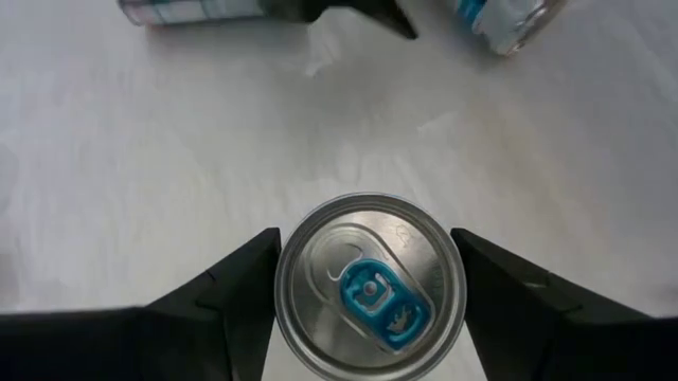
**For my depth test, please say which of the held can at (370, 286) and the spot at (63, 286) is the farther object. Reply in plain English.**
That would be the spot at (63, 286).

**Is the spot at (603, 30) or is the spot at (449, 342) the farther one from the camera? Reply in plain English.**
The spot at (603, 30), by depth.

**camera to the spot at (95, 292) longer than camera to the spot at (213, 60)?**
no

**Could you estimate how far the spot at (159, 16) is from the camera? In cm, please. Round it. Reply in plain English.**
Roughly 26 cm.

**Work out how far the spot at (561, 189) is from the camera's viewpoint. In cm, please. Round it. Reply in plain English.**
Depth: 26 cm.

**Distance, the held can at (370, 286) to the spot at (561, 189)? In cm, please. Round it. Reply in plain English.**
23 cm or so.

